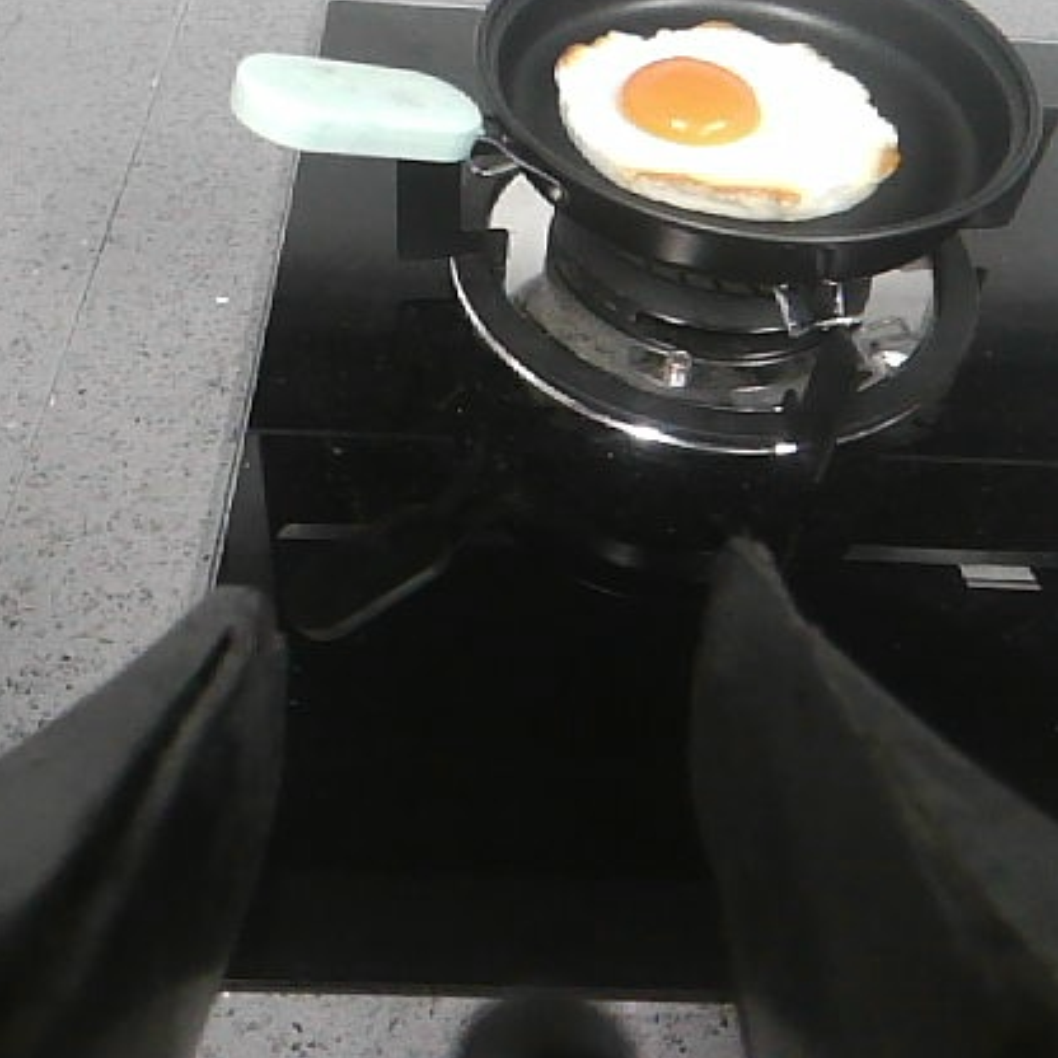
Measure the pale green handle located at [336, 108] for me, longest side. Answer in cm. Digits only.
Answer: 6.4
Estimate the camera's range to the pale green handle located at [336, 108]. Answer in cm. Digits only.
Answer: 29.7
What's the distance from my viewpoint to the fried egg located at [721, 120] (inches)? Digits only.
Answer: 14.5
